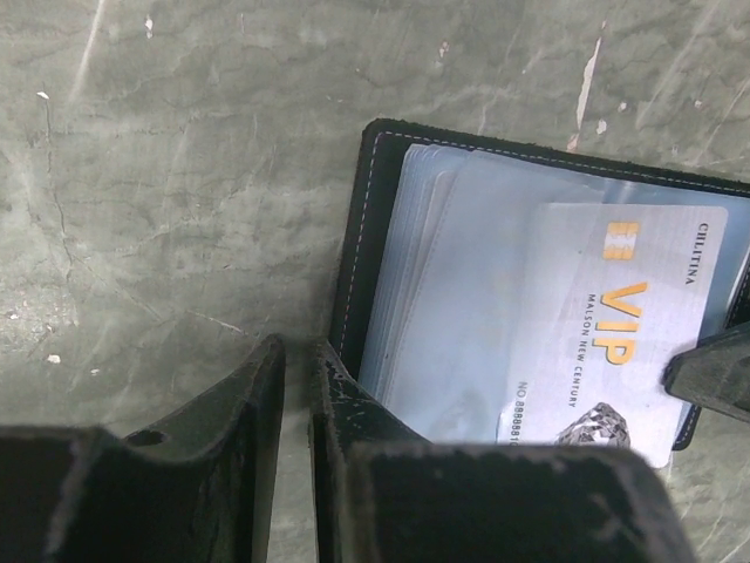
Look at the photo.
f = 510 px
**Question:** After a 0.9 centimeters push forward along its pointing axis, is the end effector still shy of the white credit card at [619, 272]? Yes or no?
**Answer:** yes

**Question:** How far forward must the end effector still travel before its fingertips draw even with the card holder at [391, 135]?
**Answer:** About 3.7 centimeters along the axis.

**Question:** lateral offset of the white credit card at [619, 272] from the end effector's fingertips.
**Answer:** Best guess: 9.9 centimeters to the right.

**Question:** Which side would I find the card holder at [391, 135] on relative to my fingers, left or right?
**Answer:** Going by the photo, right.

